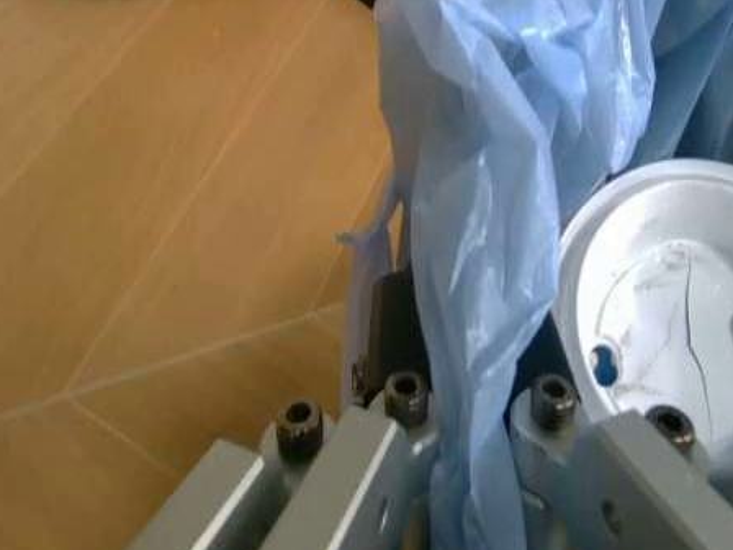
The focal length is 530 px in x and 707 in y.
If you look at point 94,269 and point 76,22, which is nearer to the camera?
point 94,269

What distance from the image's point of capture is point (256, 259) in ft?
1.66

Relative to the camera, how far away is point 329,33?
2.055 feet

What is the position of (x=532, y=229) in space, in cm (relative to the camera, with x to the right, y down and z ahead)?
(2.7, -0.5, 8.4)

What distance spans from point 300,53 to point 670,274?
0.52 metres

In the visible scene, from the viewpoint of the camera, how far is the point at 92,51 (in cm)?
57.1

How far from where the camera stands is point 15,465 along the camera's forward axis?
1.380 feet

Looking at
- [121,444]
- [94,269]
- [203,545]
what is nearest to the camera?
[203,545]

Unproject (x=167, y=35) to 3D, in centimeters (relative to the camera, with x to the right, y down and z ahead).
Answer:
(-21.8, -19.8, 59.3)

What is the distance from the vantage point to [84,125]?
53.7 centimetres

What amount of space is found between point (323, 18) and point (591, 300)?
1.805ft

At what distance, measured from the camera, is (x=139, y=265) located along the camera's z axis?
1.602 feet

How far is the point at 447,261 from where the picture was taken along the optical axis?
0.09 m

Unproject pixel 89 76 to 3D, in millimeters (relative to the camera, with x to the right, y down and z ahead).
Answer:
(-284, -154, 560)

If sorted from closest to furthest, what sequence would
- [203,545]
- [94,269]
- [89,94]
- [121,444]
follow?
[203,545] < [121,444] < [94,269] < [89,94]

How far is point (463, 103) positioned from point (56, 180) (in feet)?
1.73

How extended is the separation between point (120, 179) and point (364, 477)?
0.51m

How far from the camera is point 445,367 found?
91 millimetres

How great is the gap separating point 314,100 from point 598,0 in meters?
0.51

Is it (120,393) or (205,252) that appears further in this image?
(205,252)

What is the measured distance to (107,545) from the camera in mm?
411

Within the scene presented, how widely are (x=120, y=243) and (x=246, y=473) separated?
1.518 feet
